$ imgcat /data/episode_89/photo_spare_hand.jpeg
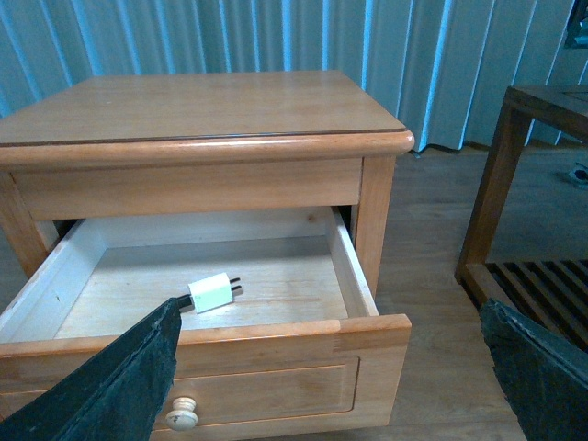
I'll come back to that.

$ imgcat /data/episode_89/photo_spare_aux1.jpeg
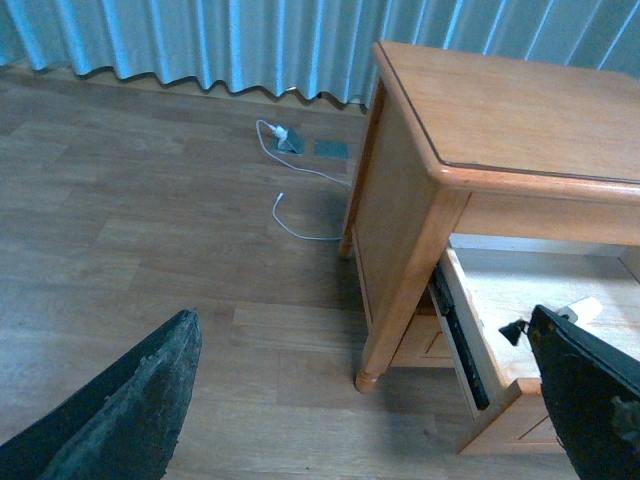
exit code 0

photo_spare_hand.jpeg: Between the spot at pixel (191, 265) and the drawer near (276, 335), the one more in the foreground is the drawer near (276, 335).
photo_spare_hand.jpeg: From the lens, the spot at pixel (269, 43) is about 1427 mm away.
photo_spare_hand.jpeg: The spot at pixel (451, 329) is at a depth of 807 mm.
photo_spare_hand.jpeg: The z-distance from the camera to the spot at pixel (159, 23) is 1319 mm.
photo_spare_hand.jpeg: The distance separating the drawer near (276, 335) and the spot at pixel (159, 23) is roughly 1410 mm.
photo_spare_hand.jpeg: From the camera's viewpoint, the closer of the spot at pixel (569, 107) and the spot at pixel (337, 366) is the spot at pixel (337, 366).
